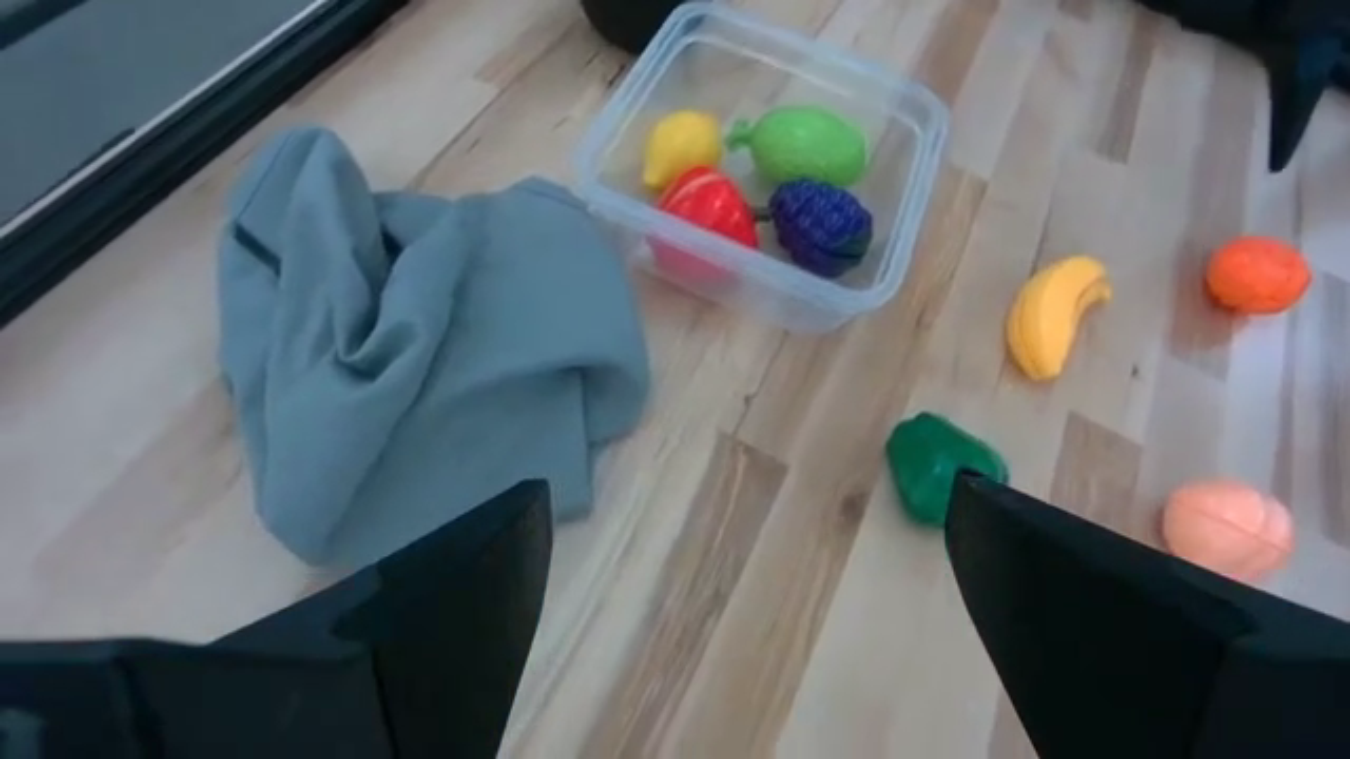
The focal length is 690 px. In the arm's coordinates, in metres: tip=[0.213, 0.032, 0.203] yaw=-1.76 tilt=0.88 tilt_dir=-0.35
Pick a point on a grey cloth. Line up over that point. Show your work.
Grey cloth: pixel (433, 348)
Where the gripper would land: (612, 675)
Offset right in the picture ~ -0.085 m
Offset up in the picture ~ 0.113 m
Picture right, in the arm's axes = (cos(yaw), sin(yaw)) = (cos(-1.76), sin(-1.76)) = (-0.188, -0.982)
Picture up, in the arm's axes = (-sin(yaw), cos(yaw)) = (0.982, -0.188)
Move = offset right * picture right + offset up * picture up = -0.085 * (-0.188, -0.982) + 0.113 * (0.982, -0.188) = (0.127, 0.062) m
Target = tip + move = (0.213, 0.032) + (0.127, 0.062) = (0.340, 0.094) m
Distance to move = sqrt(0.127**2 + 0.062**2) = 0.141 m
Lined up to begin with (within 0.02 m)? 0.141 >= 0.02, so no
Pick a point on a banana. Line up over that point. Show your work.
Banana: pixel (1070, 285)
Where the gripper would land: (612, 675)
Offset right in the picture ~ 0.248 m
Offset up in the picture ~ 0.207 m
Picture right, in the arm's axes = (cos(yaw), sin(yaw)) = (cos(-1.76), sin(-1.76)) = (-0.188, -0.982)
Picture up, in the arm's axes = (-sin(yaw), cos(yaw)) = (0.982, -0.188)
Move = offset right * picture right + offset up * picture up = 0.248 * (-0.188, -0.982) + 0.207 * (0.982, -0.188) = (0.157, -0.282) m
Target = tip + move = (0.213, 0.032) + (0.157, -0.282) = (0.370, -0.250) m
Distance to move = sqrt(0.157**2 + (-0.282)**2) = 0.323 m
Lined up to begin with (within 0.02 m)? 0.323 >= 0.02, so no
